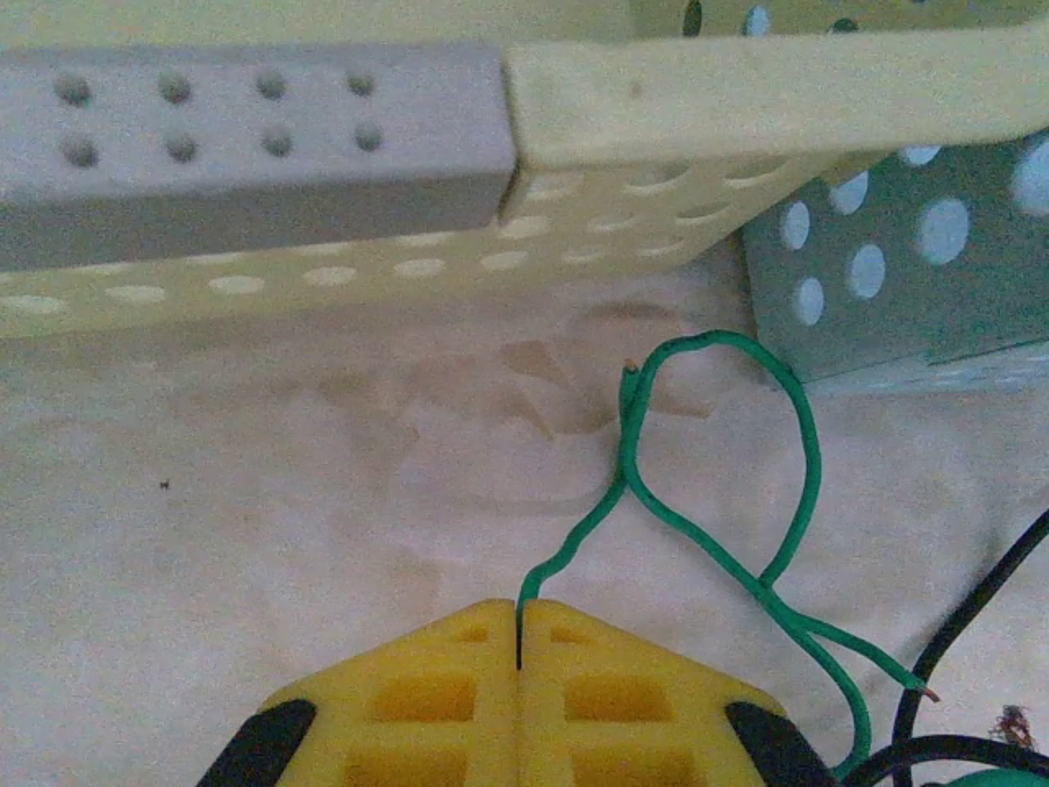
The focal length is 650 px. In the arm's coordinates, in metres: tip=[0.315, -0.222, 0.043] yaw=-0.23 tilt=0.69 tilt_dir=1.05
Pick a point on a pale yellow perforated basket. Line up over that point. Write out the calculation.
Pale yellow perforated basket: at (412, 271)
Where the gripper would land: (482, 609)
Offset right in the image ≈ -0.018 m
Offset up in the image ≈ 0.058 m
Image right, in the arm's axes = (cos(yaw), sin(yaw)) = (cos(-0.23), sin(-0.23)) = (0.974, -0.228)
Image up, in the arm's axes = (-sin(yaw), cos(yaw)) = (0.228, 0.974)
Move = offset right × image right + offset up × image up = -0.018 × (0.974, -0.228) + 0.058 × (0.228, 0.974) = (-0.004, 0.061) m
New position = tip + move = (0.315, -0.222) + (-0.004, 0.061) = (0.311, -0.161) m
Distance to move = √((-0.004)² + 0.061²) = 0.061 m
Lined up to begin with (within 0.02 m)? 0.061 ≥ 0.02, so no
